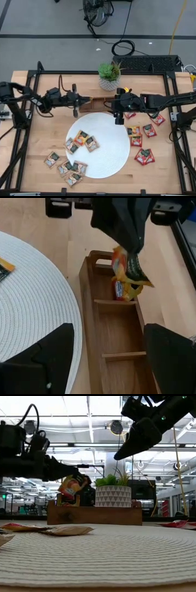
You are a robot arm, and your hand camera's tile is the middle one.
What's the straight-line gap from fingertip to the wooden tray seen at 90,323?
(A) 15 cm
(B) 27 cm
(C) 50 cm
A

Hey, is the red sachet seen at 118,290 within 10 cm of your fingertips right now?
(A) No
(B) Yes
A

